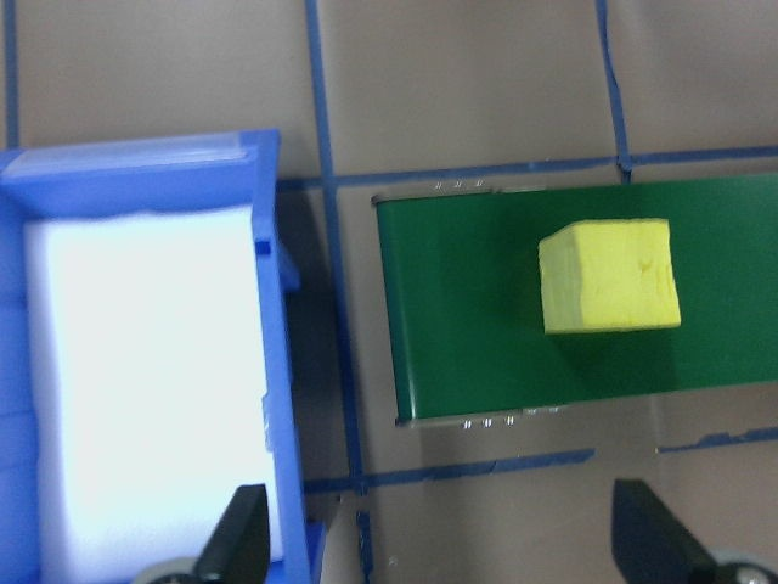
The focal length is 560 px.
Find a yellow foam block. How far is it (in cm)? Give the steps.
Location: (605, 270)
Endpoints: (541, 279), (671, 271)
Span in the image = √((671 - 541)² + (279 - 271)²) = 130 px
True span ≈ 7.7 cm
Depth = focal length · true span / span in the image = 560 · 7.7 / 130 = 33.2 cm
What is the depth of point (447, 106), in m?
0.457
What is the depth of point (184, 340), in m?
0.394
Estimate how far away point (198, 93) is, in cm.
44.7
